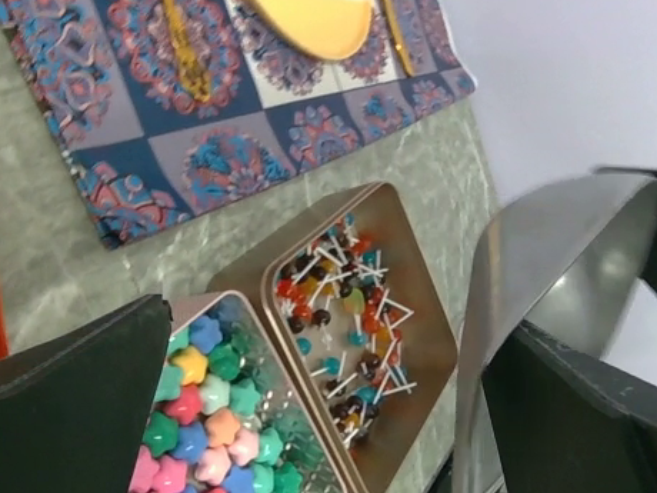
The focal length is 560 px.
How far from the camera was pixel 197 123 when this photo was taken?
0.384 metres

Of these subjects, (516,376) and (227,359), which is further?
(227,359)

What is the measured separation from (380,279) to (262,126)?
0.564 ft

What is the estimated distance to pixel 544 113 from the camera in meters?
0.779

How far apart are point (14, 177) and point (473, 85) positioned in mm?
623

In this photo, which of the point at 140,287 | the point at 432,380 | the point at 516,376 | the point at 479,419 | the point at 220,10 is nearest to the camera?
the point at 516,376

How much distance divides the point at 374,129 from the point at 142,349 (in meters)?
0.455

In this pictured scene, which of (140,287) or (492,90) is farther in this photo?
(492,90)

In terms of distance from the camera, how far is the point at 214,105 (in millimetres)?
400

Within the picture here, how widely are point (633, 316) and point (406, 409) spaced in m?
0.524

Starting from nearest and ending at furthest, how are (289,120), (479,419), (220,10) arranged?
(479,419) → (220,10) → (289,120)

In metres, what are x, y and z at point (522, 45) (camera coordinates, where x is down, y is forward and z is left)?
(-0.279, 0.763, -0.268)

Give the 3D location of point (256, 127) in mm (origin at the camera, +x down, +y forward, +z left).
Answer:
(-91, 429, 55)

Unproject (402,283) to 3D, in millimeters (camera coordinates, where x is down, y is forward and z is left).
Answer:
(34, 510, -67)

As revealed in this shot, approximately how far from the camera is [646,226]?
0.206 meters

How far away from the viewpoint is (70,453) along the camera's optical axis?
98mm

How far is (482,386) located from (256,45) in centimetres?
37.6

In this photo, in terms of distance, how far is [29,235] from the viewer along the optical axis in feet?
0.940

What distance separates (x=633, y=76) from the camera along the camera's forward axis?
70.2 centimetres

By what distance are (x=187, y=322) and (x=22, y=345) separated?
79mm

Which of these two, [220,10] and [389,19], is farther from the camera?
[389,19]

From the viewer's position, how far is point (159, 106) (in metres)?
0.361

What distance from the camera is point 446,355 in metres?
0.510
